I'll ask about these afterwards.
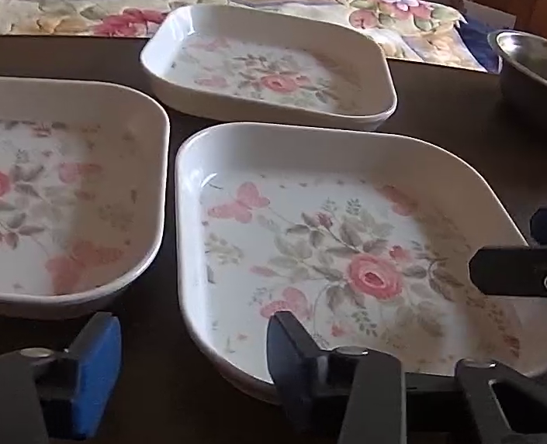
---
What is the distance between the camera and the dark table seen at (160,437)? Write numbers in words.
sixteen centimetres
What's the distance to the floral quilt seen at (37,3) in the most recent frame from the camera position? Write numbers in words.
one hundred five centimetres
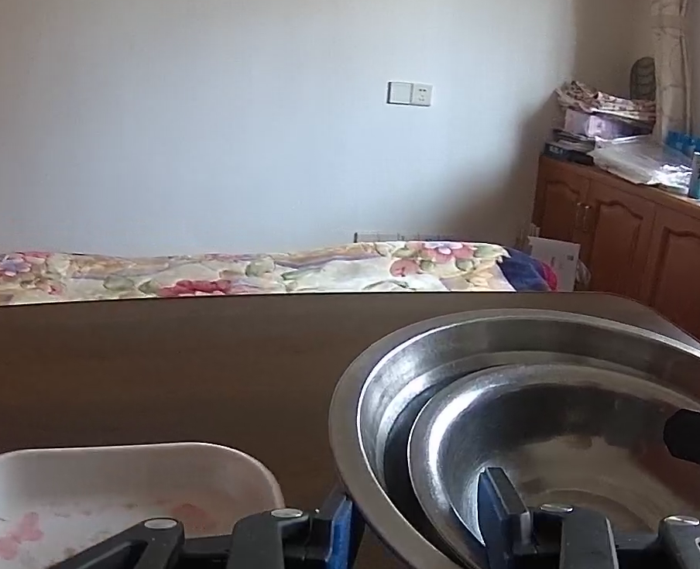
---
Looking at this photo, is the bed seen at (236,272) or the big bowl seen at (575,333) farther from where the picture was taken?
the bed
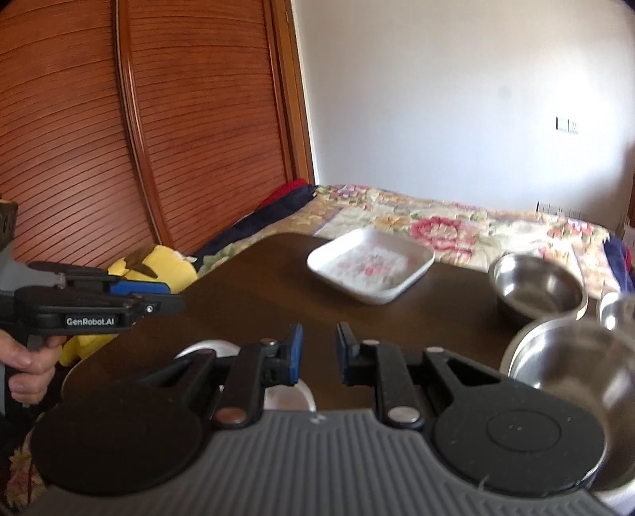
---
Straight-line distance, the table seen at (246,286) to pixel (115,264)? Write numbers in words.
forty-four centimetres
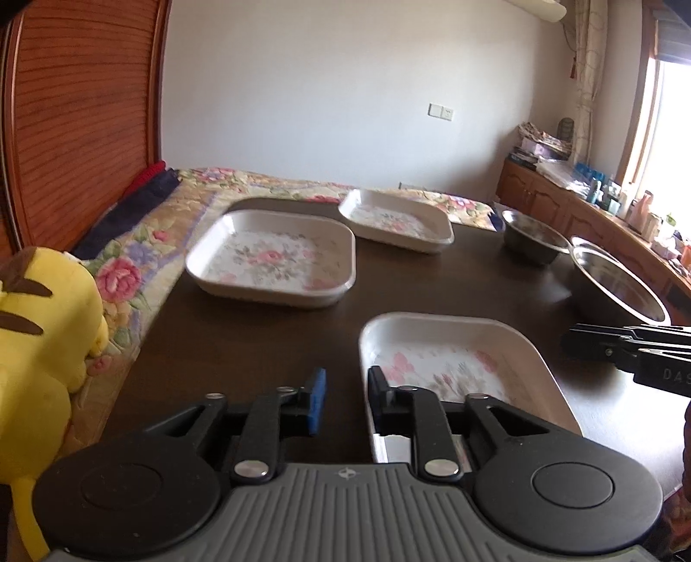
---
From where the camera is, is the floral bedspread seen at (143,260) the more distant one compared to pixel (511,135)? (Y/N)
N
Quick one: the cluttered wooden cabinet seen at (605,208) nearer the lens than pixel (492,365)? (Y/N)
N
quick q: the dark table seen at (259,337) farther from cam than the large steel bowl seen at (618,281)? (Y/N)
N
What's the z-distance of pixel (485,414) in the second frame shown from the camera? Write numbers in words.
nineteen centimetres
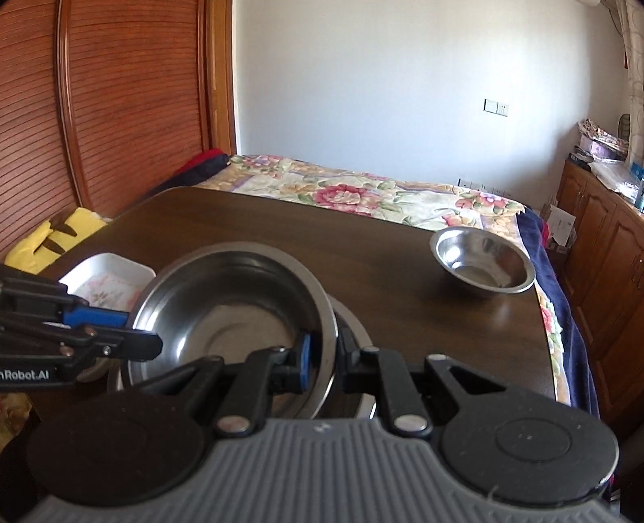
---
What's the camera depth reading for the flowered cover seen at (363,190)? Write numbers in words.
one hundred twenty-three centimetres
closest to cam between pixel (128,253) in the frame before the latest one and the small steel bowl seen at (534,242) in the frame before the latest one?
the small steel bowl seen at (534,242) in the frame before the latest one
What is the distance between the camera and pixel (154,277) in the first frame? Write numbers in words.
twenty-one centimetres
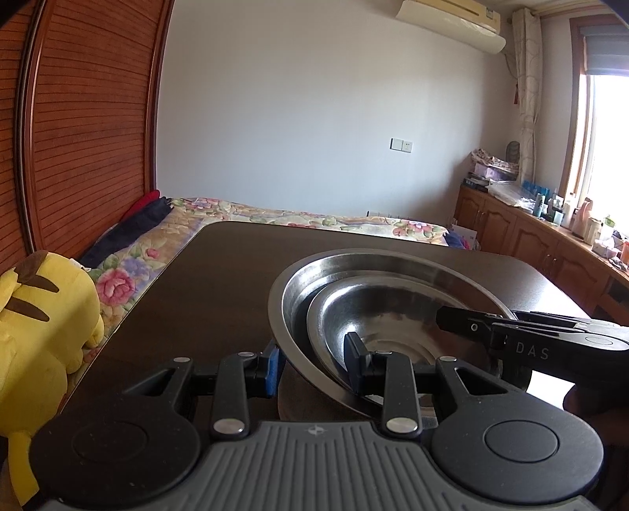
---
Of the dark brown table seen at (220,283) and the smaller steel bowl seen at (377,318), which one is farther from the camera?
the dark brown table
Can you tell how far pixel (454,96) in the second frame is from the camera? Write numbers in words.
two hundred twelve centimetres
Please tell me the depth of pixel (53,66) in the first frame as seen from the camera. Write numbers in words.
thirty-three centimetres
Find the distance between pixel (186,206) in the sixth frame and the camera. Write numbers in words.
one hundred twenty centimetres
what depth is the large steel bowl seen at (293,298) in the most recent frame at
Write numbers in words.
eighteen centimetres
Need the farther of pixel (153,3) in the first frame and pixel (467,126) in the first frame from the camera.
pixel (153,3) in the first frame
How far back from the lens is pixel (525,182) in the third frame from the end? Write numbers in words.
one hundred seventy-nine centimetres
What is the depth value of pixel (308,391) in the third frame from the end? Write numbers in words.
ten centimetres
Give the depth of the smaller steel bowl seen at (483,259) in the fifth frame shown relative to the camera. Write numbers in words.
thirty-four centimetres
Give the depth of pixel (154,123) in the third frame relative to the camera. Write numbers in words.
seventy-two centimetres
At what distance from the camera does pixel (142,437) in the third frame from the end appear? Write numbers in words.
six centimetres
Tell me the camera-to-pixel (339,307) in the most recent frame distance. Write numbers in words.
twenty centimetres
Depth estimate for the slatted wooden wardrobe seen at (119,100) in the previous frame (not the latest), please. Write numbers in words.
seventy-seven centimetres
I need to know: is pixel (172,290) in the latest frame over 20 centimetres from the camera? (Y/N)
Y
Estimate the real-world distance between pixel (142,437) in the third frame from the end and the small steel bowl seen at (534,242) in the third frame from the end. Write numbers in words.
forty-five centimetres
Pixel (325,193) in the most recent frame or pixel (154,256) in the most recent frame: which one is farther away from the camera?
pixel (325,193) in the most recent frame
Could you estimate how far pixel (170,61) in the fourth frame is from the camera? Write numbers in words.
one hundred thirty-six centimetres
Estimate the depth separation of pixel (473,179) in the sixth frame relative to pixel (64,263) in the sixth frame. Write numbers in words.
one hundred fifty-five centimetres
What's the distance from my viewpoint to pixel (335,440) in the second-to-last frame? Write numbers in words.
five centimetres
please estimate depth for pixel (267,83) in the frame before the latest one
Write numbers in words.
one hundred ninety-four centimetres
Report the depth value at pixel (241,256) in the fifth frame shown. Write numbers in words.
eighteen centimetres
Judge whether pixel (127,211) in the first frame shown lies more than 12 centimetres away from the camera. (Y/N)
Y
